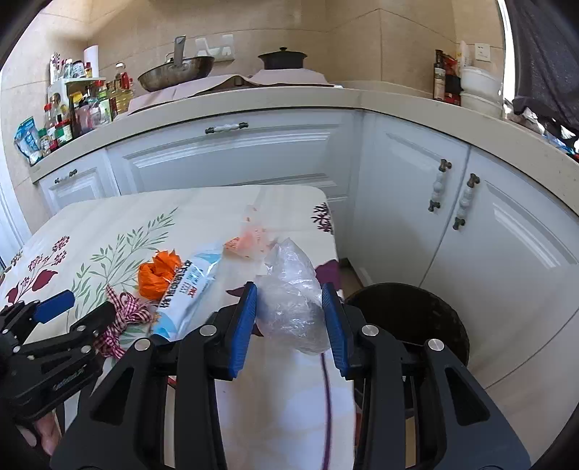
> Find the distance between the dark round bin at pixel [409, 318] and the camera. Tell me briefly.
I'd say 41.5cm.
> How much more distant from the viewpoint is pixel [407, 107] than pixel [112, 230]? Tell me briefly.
Depth difference is 10.2cm.
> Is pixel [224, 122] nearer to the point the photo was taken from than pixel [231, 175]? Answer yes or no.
Yes
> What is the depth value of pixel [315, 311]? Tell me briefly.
Looks like 11.6cm.
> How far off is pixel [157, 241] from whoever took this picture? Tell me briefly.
That's 26.4cm.
